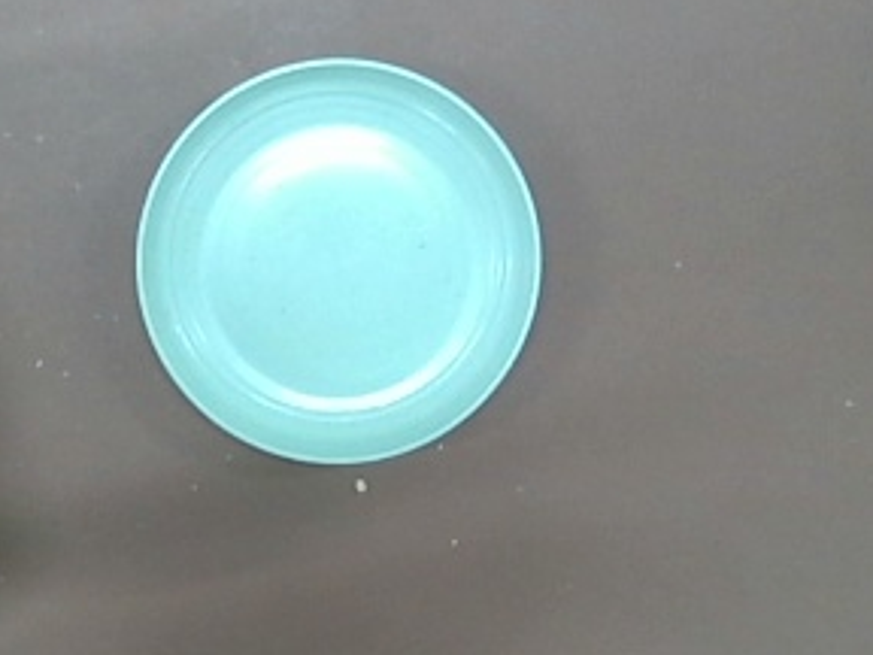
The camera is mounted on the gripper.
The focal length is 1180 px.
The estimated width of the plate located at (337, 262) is 0.20 metres.
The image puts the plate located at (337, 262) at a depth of 0.59 metres.
